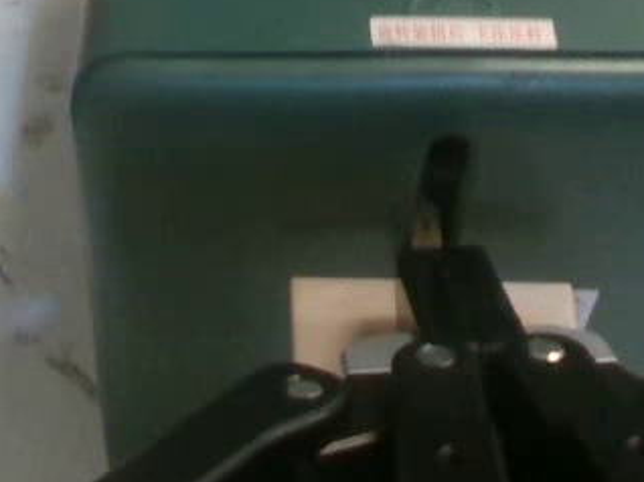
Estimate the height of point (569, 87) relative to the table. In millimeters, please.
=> Its height is 154 millimetres.
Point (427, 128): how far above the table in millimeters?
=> It's 147 millimetres up.
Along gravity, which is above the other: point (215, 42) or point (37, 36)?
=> Point (215, 42) is higher.
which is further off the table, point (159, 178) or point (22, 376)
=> Point (159, 178) is higher.
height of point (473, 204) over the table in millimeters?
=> It's 129 millimetres up.
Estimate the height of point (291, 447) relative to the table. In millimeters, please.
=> Its height is 175 millimetres.
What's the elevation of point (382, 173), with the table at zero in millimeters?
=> It's 137 millimetres up.
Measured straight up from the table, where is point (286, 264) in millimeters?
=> Its height is 113 millimetres.
